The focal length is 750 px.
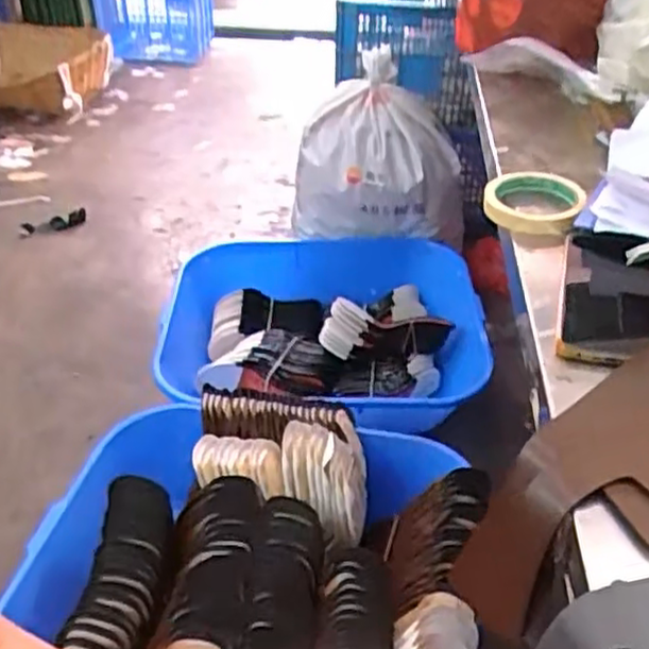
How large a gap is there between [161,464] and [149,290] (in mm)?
725

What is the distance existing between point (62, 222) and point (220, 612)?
1436 millimetres

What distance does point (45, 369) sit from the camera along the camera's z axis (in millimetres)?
1571

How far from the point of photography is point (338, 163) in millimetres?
1584

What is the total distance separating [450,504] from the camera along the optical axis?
3.330 ft

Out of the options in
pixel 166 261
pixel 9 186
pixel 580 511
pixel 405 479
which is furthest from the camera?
pixel 9 186

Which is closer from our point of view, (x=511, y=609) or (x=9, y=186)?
(x=511, y=609)

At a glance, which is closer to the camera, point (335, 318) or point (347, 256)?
point (335, 318)

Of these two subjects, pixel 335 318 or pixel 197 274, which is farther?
pixel 197 274

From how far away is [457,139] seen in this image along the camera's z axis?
5.971 feet

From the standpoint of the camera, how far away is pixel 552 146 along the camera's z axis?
832 mm

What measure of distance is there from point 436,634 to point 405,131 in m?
1.010

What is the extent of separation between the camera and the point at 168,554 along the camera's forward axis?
986mm

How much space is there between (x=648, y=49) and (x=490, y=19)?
27.2cm

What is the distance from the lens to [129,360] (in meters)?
1.647

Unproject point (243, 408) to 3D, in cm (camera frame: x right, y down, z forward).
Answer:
(-12.3, 12.8, 117.9)

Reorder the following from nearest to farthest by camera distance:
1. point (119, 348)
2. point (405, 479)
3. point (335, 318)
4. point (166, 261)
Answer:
point (405, 479) < point (335, 318) < point (119, 348) < point (166, 261)

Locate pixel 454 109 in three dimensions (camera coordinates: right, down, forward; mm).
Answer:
(309, -512, 1738)

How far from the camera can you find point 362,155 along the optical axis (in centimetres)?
159.5

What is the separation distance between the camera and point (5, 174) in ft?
7.724

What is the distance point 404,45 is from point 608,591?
6.190 feet

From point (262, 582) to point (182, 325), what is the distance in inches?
29.19

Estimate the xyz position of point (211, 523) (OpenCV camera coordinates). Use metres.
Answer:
(-0.146, 0.258, 1.012)
